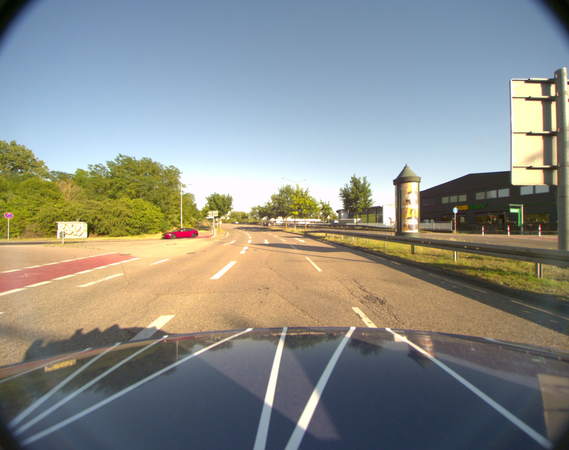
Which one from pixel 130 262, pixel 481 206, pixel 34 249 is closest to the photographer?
pixel 130 262

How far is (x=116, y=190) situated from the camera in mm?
38554

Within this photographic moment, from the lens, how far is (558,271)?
3.71 m

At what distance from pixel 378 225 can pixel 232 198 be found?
28430 millimetres

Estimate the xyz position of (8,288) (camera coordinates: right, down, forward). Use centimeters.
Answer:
(-798, 176, 575)

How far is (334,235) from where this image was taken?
19337 millimetres

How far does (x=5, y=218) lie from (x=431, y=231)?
53.3 metres

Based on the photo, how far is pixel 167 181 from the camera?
140ft

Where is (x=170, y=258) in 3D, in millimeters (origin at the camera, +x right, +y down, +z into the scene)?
(-6134, 1690, 10652)

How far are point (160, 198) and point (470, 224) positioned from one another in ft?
158

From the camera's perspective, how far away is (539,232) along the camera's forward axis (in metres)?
20.9

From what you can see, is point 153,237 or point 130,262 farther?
point 153,237

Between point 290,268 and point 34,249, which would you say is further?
point 34,249

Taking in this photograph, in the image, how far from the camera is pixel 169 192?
115 ft

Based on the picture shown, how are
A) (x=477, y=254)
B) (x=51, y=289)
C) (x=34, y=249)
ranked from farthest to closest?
1. (x=34, y=249)
2. (x=51, y=289)
3. (x=477, y=254)

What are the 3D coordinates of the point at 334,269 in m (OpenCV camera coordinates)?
(1.80, 1.55, 7.34)

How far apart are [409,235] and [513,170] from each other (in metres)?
8.56

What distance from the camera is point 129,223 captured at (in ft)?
92.7

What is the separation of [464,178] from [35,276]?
43.1m

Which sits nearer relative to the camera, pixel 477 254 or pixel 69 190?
pixel 477 254

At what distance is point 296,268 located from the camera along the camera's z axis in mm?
7668

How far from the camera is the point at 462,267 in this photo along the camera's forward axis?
598 cm

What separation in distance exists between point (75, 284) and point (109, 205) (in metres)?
27.3
